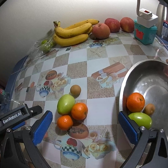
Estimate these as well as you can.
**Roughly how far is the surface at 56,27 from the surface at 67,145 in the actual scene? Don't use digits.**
Forty-six centimetres.

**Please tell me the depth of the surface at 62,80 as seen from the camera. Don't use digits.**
Twenty-four centimetres.

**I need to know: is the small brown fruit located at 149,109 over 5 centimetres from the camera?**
Yes.

